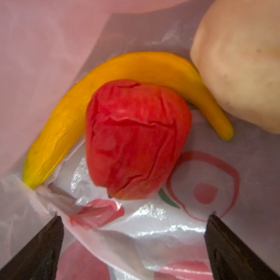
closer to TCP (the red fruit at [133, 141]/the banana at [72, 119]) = The red fruit.
